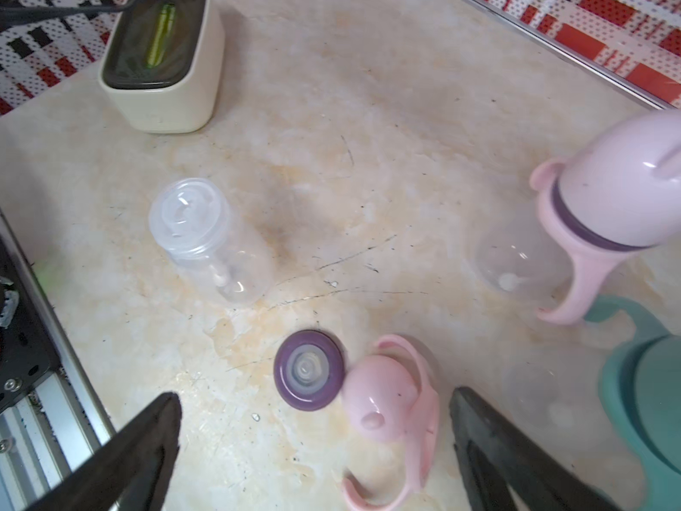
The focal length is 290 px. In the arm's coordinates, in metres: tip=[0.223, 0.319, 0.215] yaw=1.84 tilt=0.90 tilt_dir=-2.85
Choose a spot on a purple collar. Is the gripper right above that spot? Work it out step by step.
Purple collar: at (308, 368)
Spot straight below the gripper: (318, 403)
Error right in the image ≈ -0.009 m
Error up in the image ≈ 0.026 m
Image right, in the arm's axes = (cos(yaw), sin(yaw)) = (cos(1.84), sin(1.84)) = (-0.266, 0.964)
Image up, in the arm's axes = (-sin(yaw), cos(yaw)) = (-0.964, -0.266)
Move = error right × image right + error up × image up = -0.009 × (-0.266, 0.964) + 0.026 × (-0.964, -0.266) = (-0.023, -0.016) m
Goal = tip + move = (0.223, 0.319) + (-0.023, -0.016) = (0.200, 0.303) m
Distance to move = √((-0.023)² + (-0.016)²) = 0.028 m
Lined up (within 0.02 m)? 0.028 ≥ 0.02, so no
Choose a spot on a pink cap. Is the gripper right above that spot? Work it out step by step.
Pink cap: at (384, 400)
Spot straight below the gripper: (318, 403)
Error right in the image ≈ 0.053 m
Error up in the image ≈ 0.003 m
Image right, in the arm's axes = (cos(yaw), sin(yaw)) = (cos(1.84), sin(1.84)) = (-0.266, 0.964)
Image up, in the arm's axes = (-sin(yaw), cos(yaw)) = (-0.964, -0.266)
Move = error right × image right + error up × image up = 0.053 × (-0.266, 0.964) + 0.003 × (-0.964, -0.266) = (-0.017, 0.050) m
Goal = tip + move = (0.223, 0.319) + (-0.017, 0.050) = (0.206, 0.369) m
Distance to move = √((-0.017)² + 0.050²) = 0.053 m
Lined up (within 0.02 m)? 0.053 ≥ 0.02, so no
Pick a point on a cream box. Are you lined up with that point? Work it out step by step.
Cream box: at (164, 108)
Spot straight below the gripper: (318, 403)
Error right in the image ≈ -0.186 m
Error up in the image ≈ 0.298 m
Image right, in the arm's axes = (cos(yaw), sin(yaw)) = (cos(1.84), sin(1.84)) = (-0.266, 0.964)
Image up, in the arm's axes = (-sin(yaw), cos(yaw)) = (-0.964, -0.266)
Move = error right × image right + error up × image up = -0.186 × (-0.266, 0.964) + 0.298 × (-0.964, -0.266) = (-0.238, -0.259) m
Goal = tip + move = (0.223, 0.319) + (-0.238, -0.259) = (-0.015, 0.060) m
Distance to move = √((-0.238)² + (-0.259)²) = 0.352 m
Lined up (within 0.02 m)? 0.352 ≥ 0.02, so no
